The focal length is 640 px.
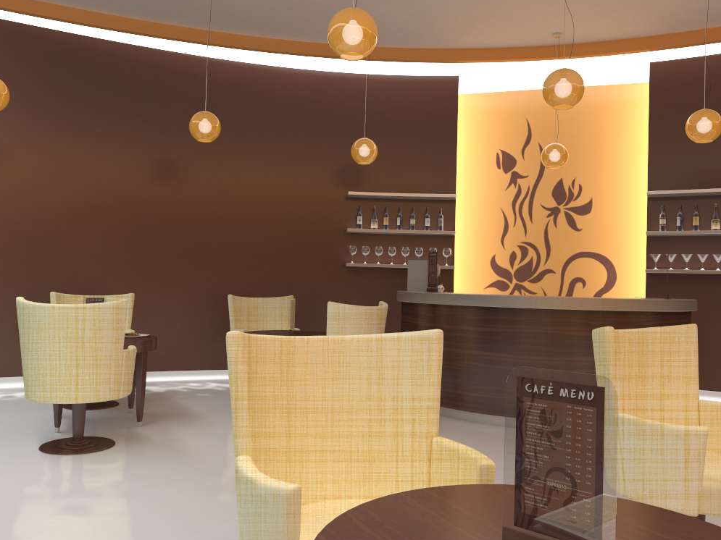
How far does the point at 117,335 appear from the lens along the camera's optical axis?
13.8ft

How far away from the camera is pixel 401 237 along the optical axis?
26.3 feet

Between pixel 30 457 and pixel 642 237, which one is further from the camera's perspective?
pixel 642 237

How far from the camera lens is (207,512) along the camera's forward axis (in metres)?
3.20

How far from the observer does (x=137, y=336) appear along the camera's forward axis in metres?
5.17

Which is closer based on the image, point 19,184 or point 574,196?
point 19,184

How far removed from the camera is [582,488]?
111 cm

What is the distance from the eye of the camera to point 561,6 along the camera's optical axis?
645cm

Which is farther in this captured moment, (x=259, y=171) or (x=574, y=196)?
(x=574, y=196)

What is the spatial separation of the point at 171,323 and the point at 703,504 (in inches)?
241

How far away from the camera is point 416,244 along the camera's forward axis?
802 centimetres

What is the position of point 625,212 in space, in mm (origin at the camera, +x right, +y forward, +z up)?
(3351, 8110, 728)

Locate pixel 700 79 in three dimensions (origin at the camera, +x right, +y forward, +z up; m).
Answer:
(3.78, 7.13, 2.11)

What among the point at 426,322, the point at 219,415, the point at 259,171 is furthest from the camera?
the point at 259,171

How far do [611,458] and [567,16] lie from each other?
6555mm

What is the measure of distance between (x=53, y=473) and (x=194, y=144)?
4608 millimetres

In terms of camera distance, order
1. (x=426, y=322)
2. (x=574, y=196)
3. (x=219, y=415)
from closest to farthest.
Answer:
(x=219, y=415) → (x=426, y=322) → (x=574, y=196)

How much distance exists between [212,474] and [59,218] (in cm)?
425

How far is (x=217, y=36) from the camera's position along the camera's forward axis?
734 centimetres

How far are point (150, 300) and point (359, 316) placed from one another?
3.26 m

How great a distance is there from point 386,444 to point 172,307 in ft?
18.9

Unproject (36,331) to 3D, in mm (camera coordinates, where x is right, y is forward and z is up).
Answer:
(-2049, 4071, -392)

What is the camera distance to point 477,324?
549cm
